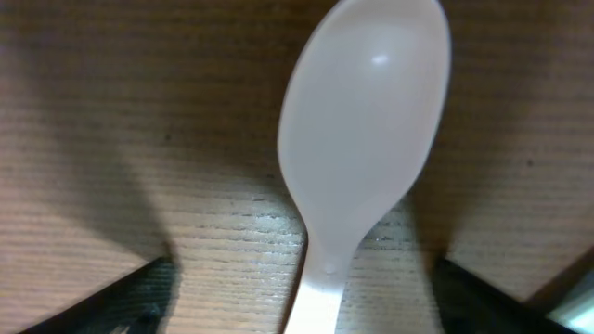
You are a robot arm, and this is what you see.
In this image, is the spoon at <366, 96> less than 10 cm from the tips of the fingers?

yes

